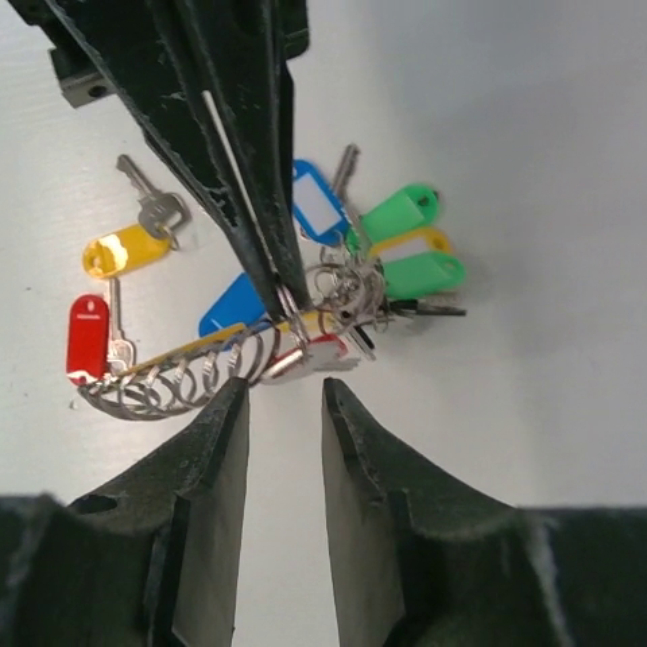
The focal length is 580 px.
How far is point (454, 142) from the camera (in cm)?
28.6
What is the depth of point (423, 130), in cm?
28.8
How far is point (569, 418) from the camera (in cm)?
27.2
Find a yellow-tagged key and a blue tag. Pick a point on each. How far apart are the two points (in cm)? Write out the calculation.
Yellow-tagged key: pixel (128, 248), depth ≈ 30.3 cm
Blue tag: pixel (320, 212), depth ≈ 28.7 cm
Difference across the image ≈ 10.1 cm
Depth difference = 30.3 − 28.7 = 1.6 cm
Total distance = √(difference across the image² + depth difference²) = √(10.1² + 1.6²) = 10.2 cm
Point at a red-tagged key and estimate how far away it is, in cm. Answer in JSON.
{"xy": [89, 309], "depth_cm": 30.8}
